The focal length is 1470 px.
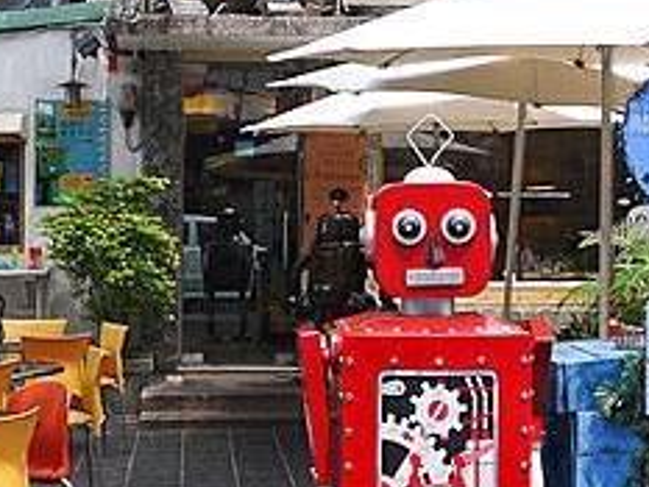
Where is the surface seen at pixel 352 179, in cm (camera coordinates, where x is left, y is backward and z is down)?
(-23, -1234, -54)

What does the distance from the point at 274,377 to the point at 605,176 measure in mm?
6890

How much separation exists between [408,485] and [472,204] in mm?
879

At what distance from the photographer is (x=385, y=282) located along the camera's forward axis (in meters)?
4.49

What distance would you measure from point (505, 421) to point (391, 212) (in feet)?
2.36

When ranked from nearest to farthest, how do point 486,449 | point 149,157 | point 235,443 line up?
point 486,449 → point 235,443 → point 149,157

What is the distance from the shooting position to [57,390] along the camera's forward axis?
657 cm

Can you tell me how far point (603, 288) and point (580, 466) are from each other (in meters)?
1.01

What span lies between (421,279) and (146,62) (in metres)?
8.28

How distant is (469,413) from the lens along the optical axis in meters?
4.37

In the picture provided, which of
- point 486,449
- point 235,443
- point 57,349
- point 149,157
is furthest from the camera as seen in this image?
point 149,157

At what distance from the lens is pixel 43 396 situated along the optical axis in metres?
6.55

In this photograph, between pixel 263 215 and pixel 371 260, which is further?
pixel 263 215

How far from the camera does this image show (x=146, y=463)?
9.70m

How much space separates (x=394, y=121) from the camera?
8.24 m

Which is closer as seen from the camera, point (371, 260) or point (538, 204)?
point (371, 260)

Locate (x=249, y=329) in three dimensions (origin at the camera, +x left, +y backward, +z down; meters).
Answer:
(0.64, -12.49, 0.73)

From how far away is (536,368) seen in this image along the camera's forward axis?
465cm

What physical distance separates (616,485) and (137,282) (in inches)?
284

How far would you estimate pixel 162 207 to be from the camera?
1222 cm

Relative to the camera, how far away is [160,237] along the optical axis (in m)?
11.6

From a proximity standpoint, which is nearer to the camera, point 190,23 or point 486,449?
point 486,449

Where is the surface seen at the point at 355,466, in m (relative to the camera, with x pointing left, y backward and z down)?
(-0.09, -4.39, 0.65)
